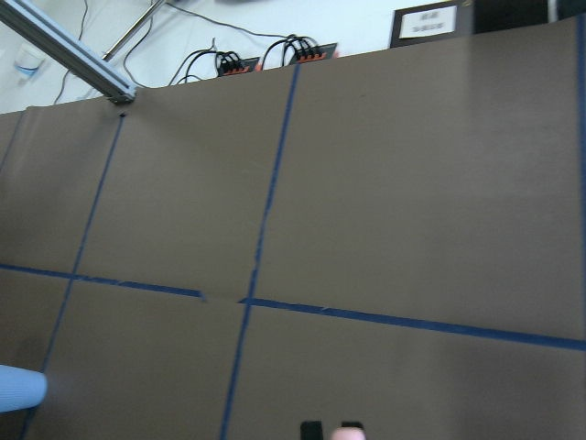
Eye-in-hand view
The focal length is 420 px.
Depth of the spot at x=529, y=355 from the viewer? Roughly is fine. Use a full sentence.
In camera coordinates, the spot at x=529, y=355 has a depth of 44cm.
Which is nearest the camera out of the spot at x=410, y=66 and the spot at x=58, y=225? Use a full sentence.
Comparing how far the spot at x=410, y=66 and the spot at x=58, y=225 are from the camera, the nearer is the spot at x=410, y=66.
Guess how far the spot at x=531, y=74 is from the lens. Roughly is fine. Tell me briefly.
The spot at x=531, y=74 lies at roughly 53cm from the camera.
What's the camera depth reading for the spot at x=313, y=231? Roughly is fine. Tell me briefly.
The spot at x=313, y=231 sits 60cm from the camera.
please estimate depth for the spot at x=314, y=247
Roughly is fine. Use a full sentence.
The distance from the camera to the spot at x=314, y=247 is 59cm.
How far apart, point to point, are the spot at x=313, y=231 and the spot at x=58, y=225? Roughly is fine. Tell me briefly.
The spot at x=313, y=231 and the spot at x=58, y=225 are 57cm apart.
